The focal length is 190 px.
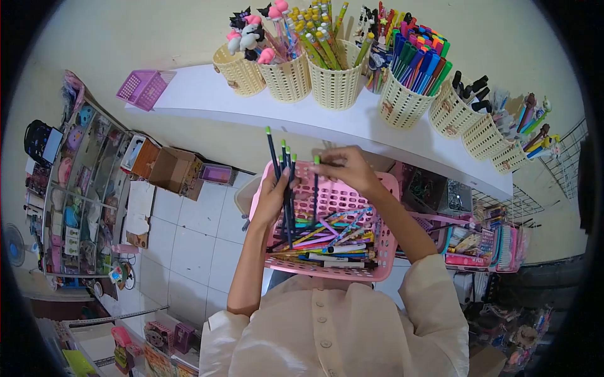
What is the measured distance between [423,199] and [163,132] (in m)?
1.863

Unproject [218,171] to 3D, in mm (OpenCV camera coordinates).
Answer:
(-603, -97, 1397)

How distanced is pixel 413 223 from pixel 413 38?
0.276 metres

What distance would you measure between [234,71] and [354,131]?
0.755ft

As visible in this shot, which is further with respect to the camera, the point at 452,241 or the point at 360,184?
the point at 452,241

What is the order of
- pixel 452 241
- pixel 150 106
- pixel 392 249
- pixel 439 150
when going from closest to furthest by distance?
1. pixel 439 150
2. pixel 392 249
3. pixel 150 106
4. pixel 452 241

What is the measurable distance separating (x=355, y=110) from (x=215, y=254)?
134.4 cm

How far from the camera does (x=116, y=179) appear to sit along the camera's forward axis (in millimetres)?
1303

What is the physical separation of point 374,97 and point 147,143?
1912 mm

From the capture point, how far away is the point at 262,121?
0.353m

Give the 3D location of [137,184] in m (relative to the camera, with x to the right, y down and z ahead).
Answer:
(-1.544, 0.001, 1.394)

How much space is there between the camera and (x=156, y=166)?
1.268m

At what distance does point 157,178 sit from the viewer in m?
1.298

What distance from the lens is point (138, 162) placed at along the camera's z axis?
137.5cm

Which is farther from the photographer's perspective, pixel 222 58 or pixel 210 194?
pixel 210 194

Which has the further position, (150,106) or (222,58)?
(150,106)

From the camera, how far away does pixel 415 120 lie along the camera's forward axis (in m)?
0.260

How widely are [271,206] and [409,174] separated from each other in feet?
1.469

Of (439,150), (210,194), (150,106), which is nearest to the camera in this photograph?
(439,150)

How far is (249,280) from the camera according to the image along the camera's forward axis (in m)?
0.308

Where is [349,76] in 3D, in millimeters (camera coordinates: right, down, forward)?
(73, -151, 235)

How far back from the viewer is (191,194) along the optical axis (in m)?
1.309

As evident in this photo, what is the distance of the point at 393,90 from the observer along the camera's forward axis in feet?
0.747
